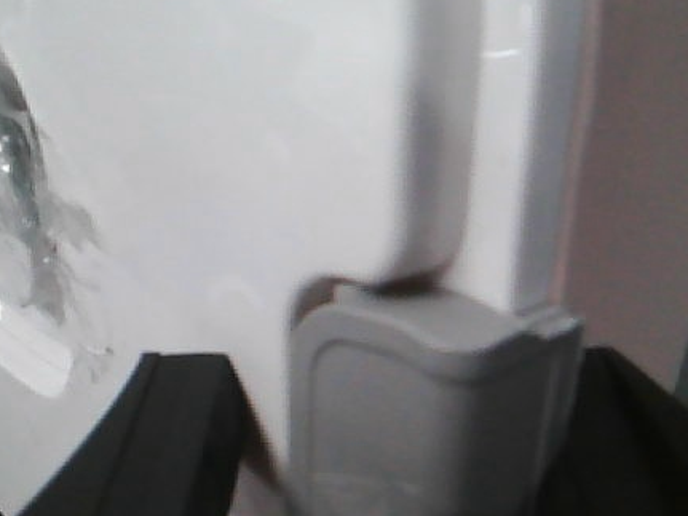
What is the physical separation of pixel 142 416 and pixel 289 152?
35 mm

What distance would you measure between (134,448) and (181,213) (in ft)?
0.123

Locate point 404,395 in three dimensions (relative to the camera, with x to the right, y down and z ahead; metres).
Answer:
(0.006, 0.014, 0.085)

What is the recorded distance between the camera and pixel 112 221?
0.122 meters

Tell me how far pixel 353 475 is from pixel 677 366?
55 millimetres

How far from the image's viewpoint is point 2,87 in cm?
13.4

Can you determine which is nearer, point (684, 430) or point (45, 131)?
point (684, 430)

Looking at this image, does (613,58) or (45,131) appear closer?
(613,58)

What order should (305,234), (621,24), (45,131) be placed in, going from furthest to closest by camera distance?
(45,131) > (305,234) > (621,24)

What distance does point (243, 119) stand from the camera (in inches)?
3.76

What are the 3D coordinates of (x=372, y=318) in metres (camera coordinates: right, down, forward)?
(0.003, 0.006, 0.085)

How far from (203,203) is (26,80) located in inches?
1.60

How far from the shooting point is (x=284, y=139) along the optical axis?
0.303ft

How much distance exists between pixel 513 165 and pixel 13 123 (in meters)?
0.092

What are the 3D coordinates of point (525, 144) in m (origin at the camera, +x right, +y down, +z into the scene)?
(0.018, -0.011, 0.078)

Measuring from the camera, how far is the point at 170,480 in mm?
85

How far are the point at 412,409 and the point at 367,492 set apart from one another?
0.018 metres

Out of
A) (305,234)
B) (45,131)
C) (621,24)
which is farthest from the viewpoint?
(45,131)

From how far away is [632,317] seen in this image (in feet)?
0.340

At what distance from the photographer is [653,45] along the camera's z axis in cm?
7.9

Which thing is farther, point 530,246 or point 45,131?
point 45,131

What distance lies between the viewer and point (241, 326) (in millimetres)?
113

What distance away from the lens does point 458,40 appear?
75 mm
